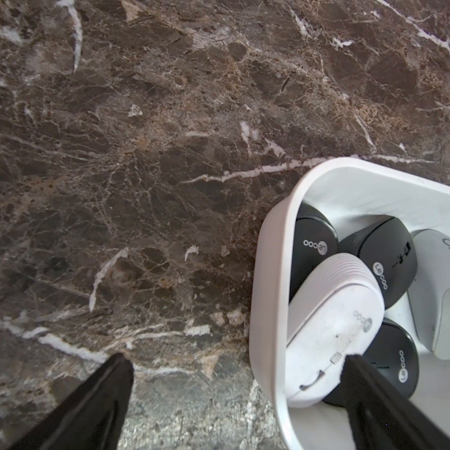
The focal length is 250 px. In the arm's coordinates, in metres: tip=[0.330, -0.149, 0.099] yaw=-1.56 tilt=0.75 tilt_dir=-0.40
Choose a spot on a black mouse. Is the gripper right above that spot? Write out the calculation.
Black mouse: at (381, 244)
Where the gripper would land: (195, 328)
Error right in the image ≈ 0.140 m
Error up in the image ≈ 0.054 m
Image right, in the arm's axes = (cos(yaw), sin(yaw)) = (cos(-1.56), sin(-1.56)) = (0.011, -1.000)
Image up, in the arm's axes = (-sin(yaw), cos(yaw)) = (1.000, 0.011)
Move = error right × image right + error up × image up = 0.140 × (0.011, -1.000) + 0.054 × (1.000, 0.011) = (0.056, -0.139) m
Goal = tip + move = (0.330, -0.149) + (0.056, -0.139) = (0.386, -0.288) m
Distance to move = √(0.056² + (-0.139)²) = 0.150 m
Lined up (within 0.02 m)? 0.150 ≥ 0.02, so no
